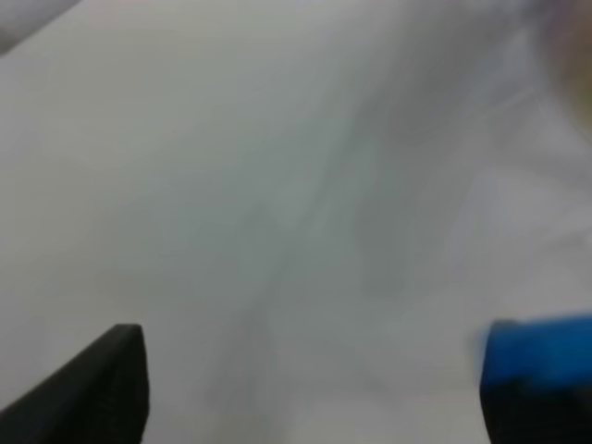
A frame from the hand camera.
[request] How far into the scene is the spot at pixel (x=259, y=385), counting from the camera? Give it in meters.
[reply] 0.198 meters.
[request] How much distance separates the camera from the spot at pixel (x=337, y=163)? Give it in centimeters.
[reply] 21.4 centimeters.
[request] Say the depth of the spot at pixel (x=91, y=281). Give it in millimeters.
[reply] 224 millimeters.
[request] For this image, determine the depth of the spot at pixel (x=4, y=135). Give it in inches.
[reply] 9.8 inches.
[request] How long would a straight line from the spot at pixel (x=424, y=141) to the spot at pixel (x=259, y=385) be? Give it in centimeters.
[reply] 10.6 centimeters.
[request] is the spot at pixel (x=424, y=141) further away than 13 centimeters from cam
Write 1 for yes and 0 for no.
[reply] 1
